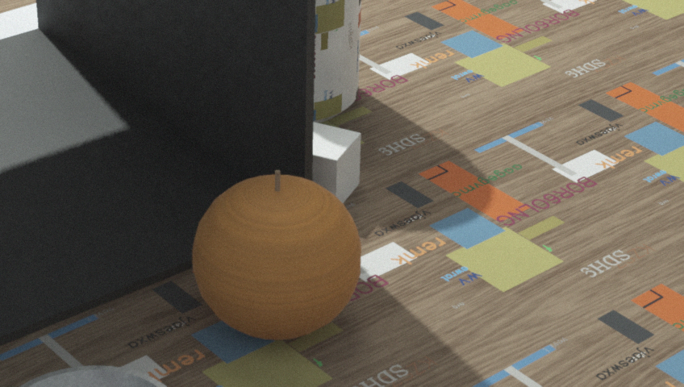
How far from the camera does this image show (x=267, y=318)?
0.753 metres

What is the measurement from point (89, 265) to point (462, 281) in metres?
0.188

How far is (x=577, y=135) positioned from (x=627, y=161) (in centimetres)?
3.8

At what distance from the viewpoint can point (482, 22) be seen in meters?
1.092

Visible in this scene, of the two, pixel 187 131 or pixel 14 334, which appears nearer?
pixel 14 334

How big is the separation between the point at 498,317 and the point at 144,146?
24.1 cm

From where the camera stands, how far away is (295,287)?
746 mm

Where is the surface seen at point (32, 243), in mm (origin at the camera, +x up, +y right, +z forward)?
(-25, -159, 843)

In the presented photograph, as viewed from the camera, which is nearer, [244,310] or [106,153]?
[244,310]

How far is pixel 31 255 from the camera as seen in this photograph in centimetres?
83.3

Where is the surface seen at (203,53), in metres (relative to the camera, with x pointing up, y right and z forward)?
(0.077, -0.076, 0.902)

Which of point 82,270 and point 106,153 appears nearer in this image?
point 82,270

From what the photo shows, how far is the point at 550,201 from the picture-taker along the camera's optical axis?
2.959 ft

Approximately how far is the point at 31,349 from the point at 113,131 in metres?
0.201

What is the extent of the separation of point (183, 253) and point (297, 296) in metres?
0.110

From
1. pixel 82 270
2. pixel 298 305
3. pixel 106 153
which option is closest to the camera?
pixel 298 305

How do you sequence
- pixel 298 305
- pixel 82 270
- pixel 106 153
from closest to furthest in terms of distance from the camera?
pixel 298 305 < pixel 82 270 < pixel 106 153

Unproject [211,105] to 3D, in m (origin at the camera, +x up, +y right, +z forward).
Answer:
(0.049, -0.072, 0.912)

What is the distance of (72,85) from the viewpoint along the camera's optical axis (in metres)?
0.990

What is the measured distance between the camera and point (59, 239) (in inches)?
33.34

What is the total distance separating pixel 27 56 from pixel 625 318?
0.422 m

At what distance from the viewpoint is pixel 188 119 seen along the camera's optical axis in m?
0.938

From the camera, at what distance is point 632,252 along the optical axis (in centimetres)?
86.0
